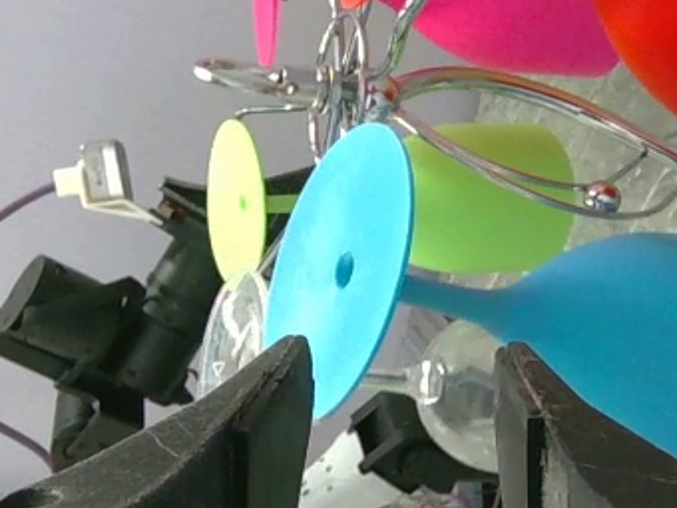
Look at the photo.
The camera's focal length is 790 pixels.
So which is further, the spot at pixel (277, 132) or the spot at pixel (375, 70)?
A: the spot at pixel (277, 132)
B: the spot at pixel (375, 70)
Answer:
A
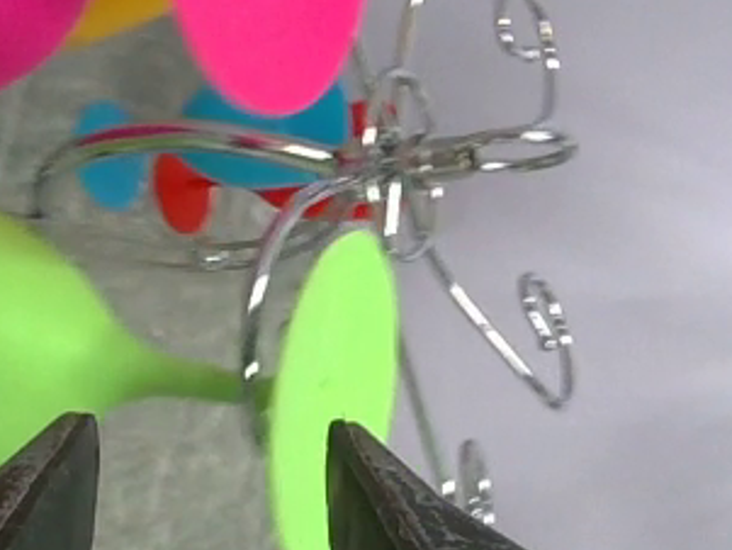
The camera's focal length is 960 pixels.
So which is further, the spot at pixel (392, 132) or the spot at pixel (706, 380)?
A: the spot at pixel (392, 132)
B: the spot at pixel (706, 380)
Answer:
B
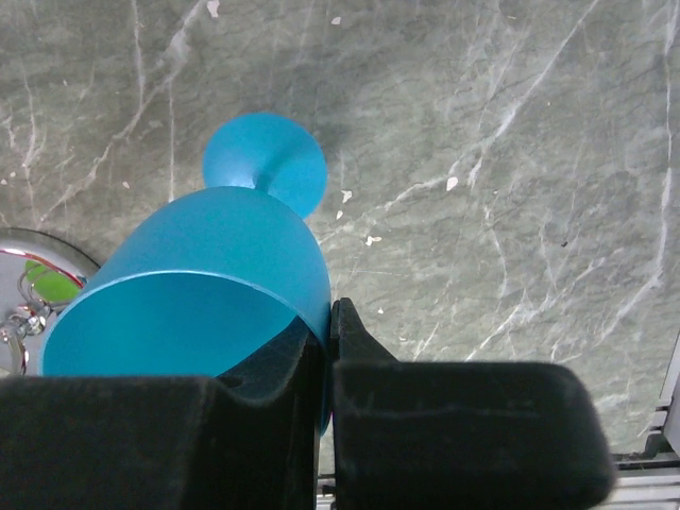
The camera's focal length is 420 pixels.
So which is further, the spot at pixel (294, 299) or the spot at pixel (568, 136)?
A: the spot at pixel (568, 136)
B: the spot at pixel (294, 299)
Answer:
A
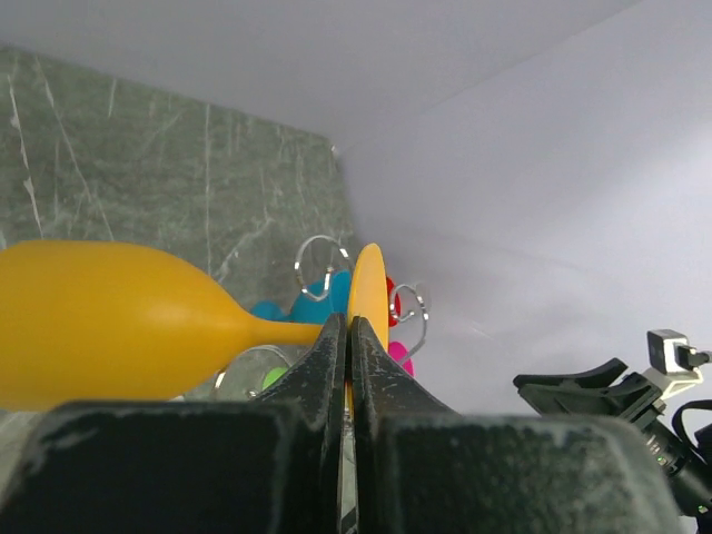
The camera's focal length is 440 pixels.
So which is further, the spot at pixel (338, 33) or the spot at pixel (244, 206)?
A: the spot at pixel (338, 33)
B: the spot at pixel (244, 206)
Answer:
B
